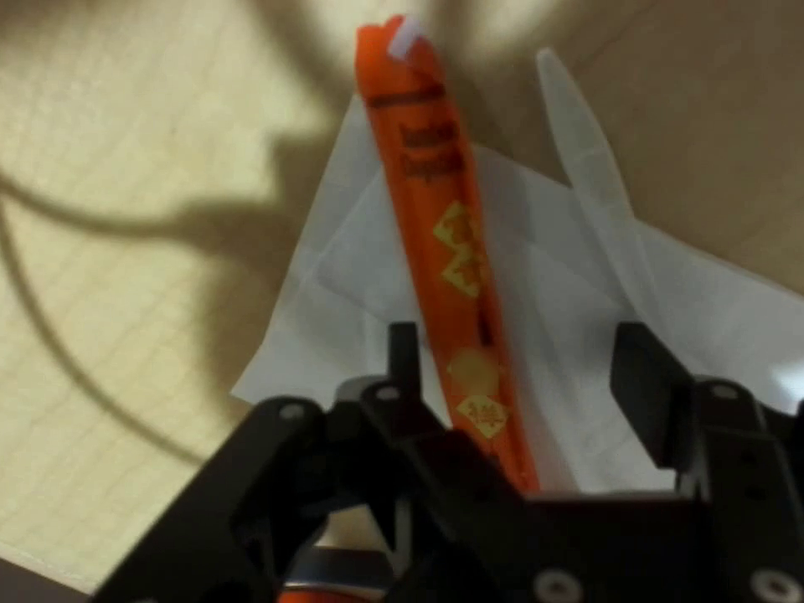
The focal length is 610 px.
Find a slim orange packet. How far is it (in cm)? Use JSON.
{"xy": [415, 122], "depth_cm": 14.2}
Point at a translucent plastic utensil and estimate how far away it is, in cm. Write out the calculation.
Position in the image: (583, 147)
Edges: (580, 202), (623, 185)
Size in the image = sqrt((623 - 580)^2 + (202 - 185)^2) = 46 px
Real size ≈ 1.1 cm
Depth = focal length * real size / size in the image = 610 * 1.1 / 46 = 14.6 cm
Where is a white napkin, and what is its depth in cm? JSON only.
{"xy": [754, 336], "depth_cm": 17.5}
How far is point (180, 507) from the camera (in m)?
0.091
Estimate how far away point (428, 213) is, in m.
0.151
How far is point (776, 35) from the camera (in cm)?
13.6
